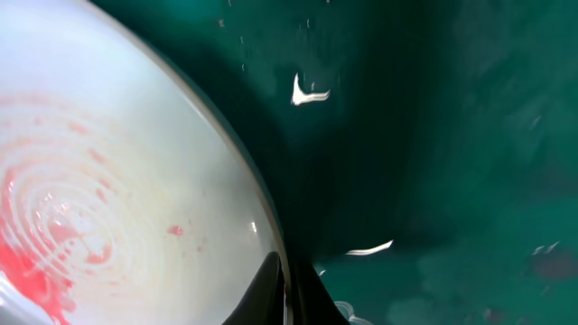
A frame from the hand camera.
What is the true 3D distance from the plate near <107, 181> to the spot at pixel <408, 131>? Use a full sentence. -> distance from the plate near <107, 181> to the spot at pixel <408, 131> is roughly 9.9 cm
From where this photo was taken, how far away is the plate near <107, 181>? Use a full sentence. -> The distance from the camera to the plate near <107, 181> is 10.2 cm.
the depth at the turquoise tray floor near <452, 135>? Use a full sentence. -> The distance from the camera to the turquoise tray floor near <452, 135> is 7.5 cm.
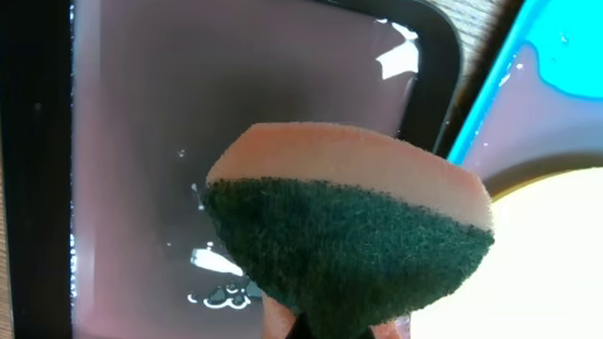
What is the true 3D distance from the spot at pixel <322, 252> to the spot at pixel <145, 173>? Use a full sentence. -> distance from the spot at pixel <322, 252> to the spot at pixel <145, 173> is roughly 18.5 cm
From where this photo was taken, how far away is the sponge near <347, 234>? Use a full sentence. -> The distance from the camera to the sponge near <347, 234> is 7.1 cm.
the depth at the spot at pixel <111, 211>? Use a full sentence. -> The distance from the camera to the spot at pixel <111, 211> is 24.4 cm.
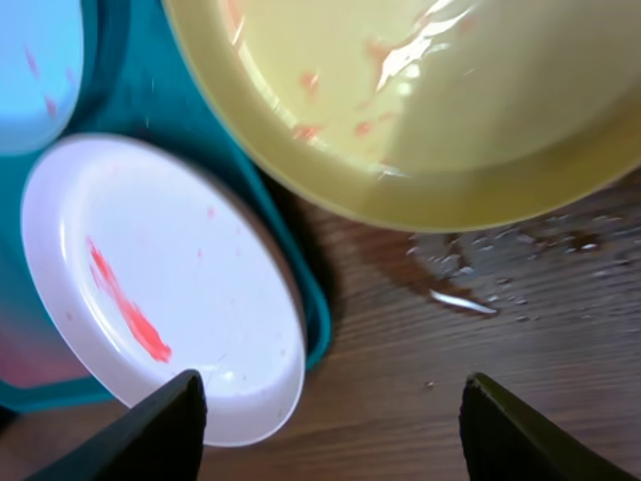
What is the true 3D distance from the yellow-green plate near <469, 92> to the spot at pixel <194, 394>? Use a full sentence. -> distance from the yellow-green plate near <469, 92> to the spot at pixel <194, 394> is roughly 12.9 cm
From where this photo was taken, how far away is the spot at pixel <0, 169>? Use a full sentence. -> The distance from the camera to the spot at pixel <0, 169> is 26.8 cm.
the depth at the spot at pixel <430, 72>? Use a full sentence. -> The distance from the camera to the spot at pixel <430, 72> is 15.2 cm.
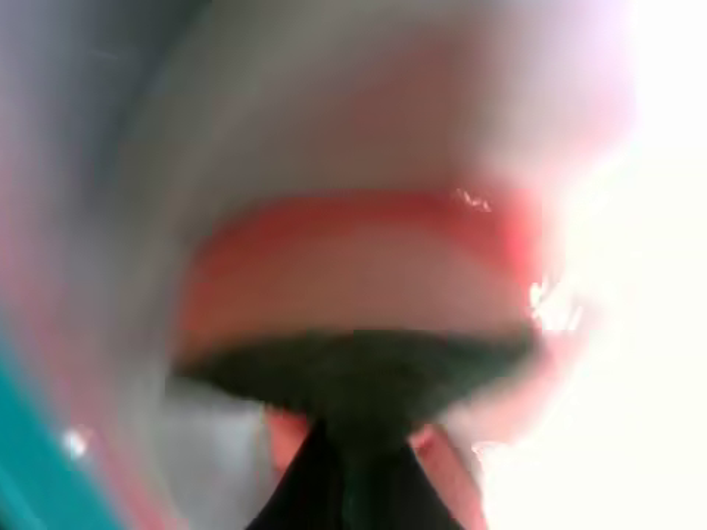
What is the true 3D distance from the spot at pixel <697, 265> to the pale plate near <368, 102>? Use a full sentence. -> distance from the spot at pixel <697, 265> to the pale plate near <368, 102> is roughly 6.9 cm
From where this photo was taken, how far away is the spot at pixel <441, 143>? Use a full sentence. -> The distance from the camera to the spot at pixel <441, 143> is 7.5 cm.
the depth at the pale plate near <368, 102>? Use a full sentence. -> The distance from the camera to the pale plate near <368, 102> is 7.2 cm.
